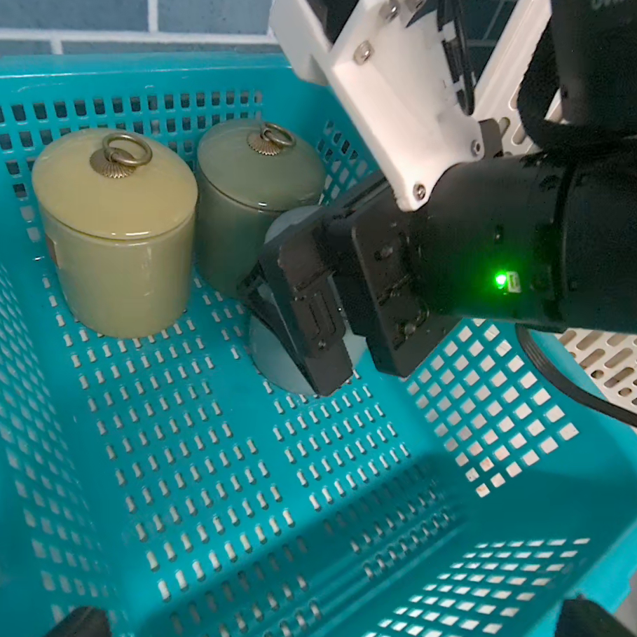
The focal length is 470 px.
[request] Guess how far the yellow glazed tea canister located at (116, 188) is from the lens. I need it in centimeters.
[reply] Maybe 23.6 cm.
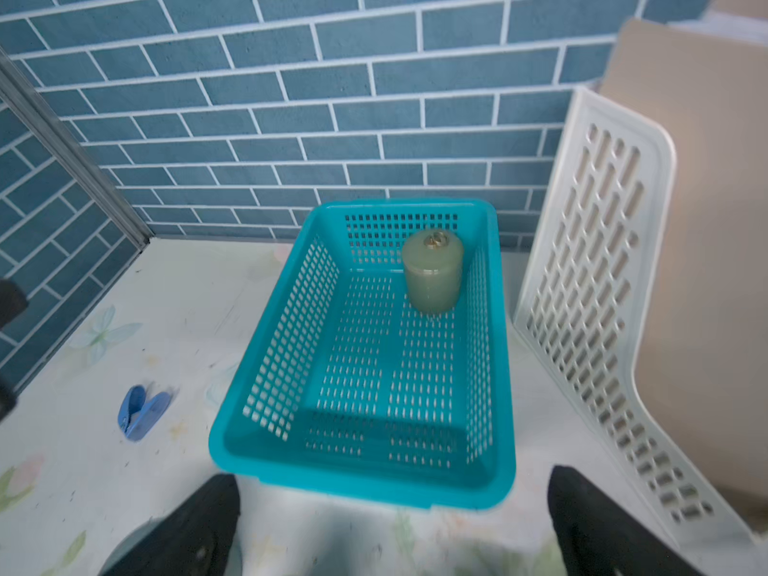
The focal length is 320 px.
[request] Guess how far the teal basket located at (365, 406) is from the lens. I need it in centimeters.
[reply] Maybe 40.7 cm.
